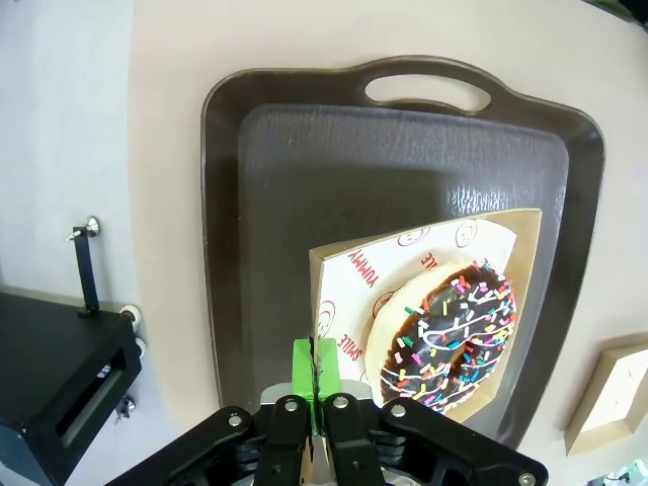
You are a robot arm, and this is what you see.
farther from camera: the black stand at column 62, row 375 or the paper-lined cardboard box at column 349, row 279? Probably the black stand.
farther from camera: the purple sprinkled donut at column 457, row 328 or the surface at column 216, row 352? Probably the surface at column 216, row 352.
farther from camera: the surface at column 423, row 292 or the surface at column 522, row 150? Probably the surface at column 522, row 150.
